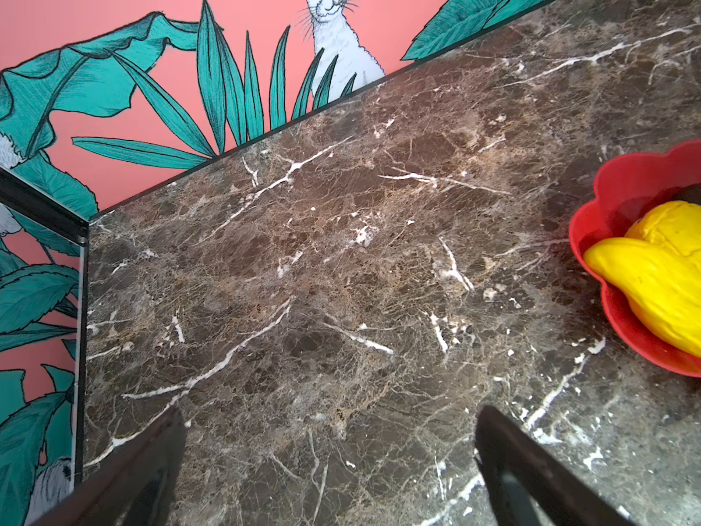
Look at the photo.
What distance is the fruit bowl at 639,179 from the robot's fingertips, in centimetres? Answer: around 39.1 cm
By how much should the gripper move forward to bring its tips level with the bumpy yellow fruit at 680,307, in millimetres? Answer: around 122 mm
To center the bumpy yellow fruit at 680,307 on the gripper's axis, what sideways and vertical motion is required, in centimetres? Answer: right by 26.8 cm / down by 4.7 cm
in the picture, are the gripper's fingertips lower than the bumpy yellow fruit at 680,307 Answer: yes
